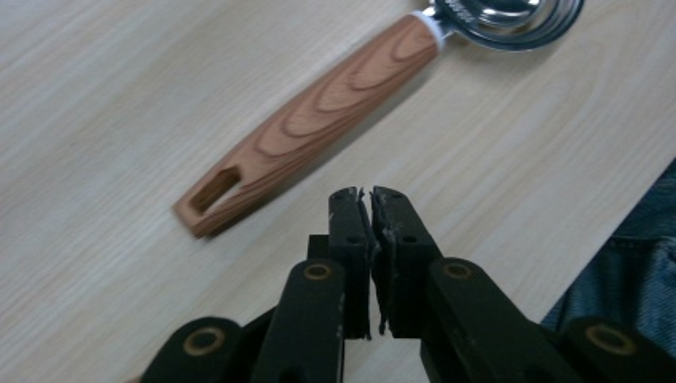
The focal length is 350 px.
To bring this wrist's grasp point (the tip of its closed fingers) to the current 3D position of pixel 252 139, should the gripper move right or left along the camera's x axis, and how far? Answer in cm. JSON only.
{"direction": "left", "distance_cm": 4.3}

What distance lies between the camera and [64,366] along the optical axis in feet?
0.43

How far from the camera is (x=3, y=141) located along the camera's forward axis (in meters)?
0.14

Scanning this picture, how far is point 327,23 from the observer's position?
0.15 m

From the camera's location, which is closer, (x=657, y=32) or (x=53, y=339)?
(x=53, y=339)

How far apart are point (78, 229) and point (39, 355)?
0.05 meters

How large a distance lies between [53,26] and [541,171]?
21.9 centimetres

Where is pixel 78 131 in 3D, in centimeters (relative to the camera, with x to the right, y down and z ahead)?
(-10.5, -2.4, 13.9)

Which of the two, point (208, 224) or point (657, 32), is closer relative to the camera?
point (208, 224)

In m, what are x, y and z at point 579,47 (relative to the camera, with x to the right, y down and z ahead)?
(0.115, -0.069, 0.164)

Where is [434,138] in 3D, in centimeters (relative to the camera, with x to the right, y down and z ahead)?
(4.3, -2.4, 15.3)

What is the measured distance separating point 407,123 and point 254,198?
73 mm

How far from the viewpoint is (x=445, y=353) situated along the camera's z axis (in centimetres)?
6.6

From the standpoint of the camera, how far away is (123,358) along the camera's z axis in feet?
0.44

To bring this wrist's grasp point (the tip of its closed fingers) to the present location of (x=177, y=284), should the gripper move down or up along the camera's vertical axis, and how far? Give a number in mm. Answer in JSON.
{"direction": "down", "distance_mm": 30}

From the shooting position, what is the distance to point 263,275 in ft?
0.46

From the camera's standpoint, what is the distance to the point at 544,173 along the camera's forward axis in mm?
157

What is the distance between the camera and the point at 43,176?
136 mm

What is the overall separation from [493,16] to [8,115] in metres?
0.20

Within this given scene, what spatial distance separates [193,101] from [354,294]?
112 millimetres

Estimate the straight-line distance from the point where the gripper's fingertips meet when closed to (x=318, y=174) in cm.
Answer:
4.1

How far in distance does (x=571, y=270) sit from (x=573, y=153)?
0.174ft

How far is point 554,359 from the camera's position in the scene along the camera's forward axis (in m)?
0.05

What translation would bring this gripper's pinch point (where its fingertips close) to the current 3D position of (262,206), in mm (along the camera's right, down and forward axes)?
(-41, -1, 30)
